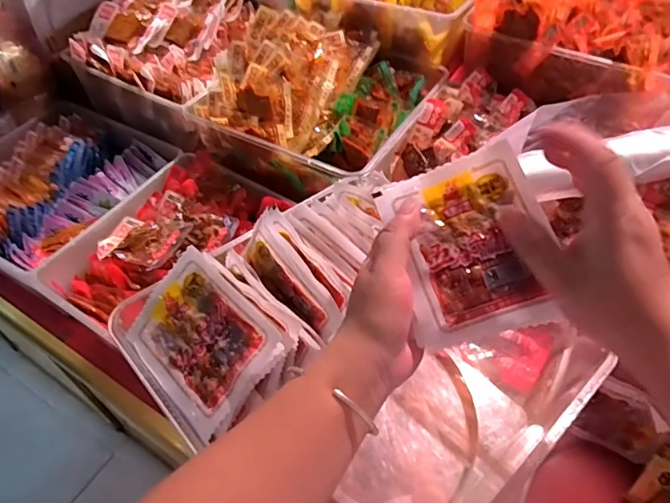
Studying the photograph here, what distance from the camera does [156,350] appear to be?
377 mm

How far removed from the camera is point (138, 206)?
27.48 inches

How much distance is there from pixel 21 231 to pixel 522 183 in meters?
0.714

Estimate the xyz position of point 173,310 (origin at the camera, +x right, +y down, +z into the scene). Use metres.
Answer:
(-0.125, 0.046, 0.376)

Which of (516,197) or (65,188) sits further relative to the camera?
(65,188)

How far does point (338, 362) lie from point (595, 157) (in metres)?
0.177

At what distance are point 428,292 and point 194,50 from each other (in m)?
0.664

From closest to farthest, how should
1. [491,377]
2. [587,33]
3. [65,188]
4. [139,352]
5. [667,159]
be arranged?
[139,352] < [491,377] < [667,159] < [587,33] < [65,188]

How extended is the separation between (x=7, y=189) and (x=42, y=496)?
1337 mm

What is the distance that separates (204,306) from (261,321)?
0.177 feet

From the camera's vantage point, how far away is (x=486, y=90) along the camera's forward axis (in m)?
0.712

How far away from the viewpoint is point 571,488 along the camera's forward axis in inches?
23.85

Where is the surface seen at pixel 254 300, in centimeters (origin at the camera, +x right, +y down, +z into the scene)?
(-6.3, 3.9, 38.5)

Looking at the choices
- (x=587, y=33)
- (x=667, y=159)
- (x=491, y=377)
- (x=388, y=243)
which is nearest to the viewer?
(x=388, y=243)

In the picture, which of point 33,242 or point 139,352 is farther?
point 33,242

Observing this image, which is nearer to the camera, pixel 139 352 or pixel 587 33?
pixel 139 352

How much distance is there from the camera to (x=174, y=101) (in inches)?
28.95

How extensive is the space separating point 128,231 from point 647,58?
0.719 metres

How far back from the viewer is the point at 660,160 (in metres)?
0.596

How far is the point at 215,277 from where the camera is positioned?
368mm

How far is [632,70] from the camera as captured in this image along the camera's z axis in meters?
0.646

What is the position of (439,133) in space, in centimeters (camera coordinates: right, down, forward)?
(14.7, -16.6, 69.5)

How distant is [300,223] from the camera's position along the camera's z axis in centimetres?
45.1
